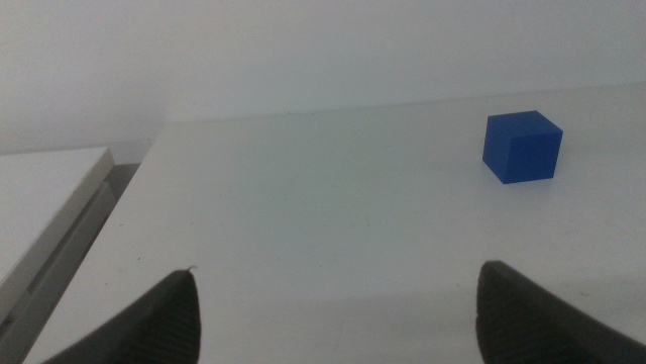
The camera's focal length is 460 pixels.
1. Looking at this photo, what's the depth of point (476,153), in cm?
It's about 49.0 cm away.
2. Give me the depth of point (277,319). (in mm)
Roughly 319 mm.
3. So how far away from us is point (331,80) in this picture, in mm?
Roughly 589 mm.
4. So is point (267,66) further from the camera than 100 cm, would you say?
No.
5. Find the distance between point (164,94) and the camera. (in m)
It's about 0.591 m away.
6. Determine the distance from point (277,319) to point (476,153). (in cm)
Straight line: 29.0 cm.
